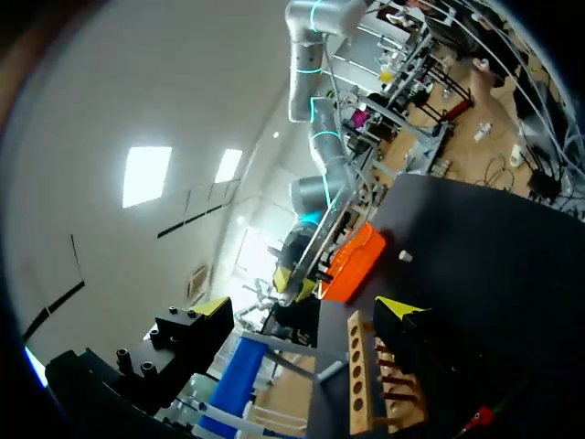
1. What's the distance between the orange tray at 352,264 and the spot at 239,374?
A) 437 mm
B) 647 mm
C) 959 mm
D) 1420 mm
A
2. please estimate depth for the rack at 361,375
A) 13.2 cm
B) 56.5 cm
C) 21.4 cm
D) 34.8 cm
C
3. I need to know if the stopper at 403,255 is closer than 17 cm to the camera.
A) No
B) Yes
A
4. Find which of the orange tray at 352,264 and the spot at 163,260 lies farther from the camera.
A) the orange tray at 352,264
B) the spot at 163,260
B
